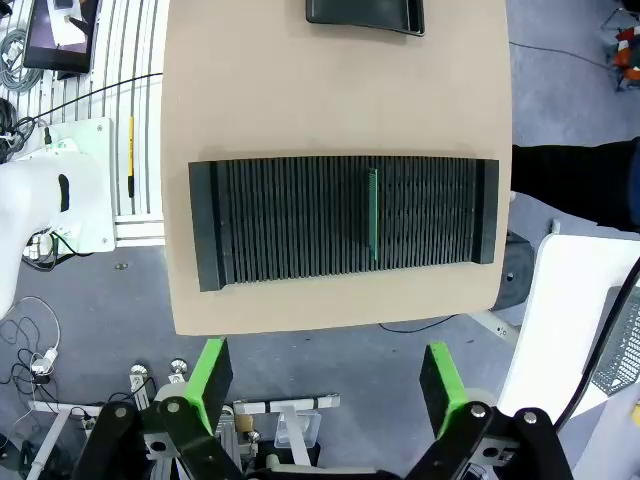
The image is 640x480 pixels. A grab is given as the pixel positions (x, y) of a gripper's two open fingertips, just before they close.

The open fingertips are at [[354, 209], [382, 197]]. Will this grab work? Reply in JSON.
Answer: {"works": true}

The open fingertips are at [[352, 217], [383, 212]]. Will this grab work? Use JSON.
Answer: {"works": true}

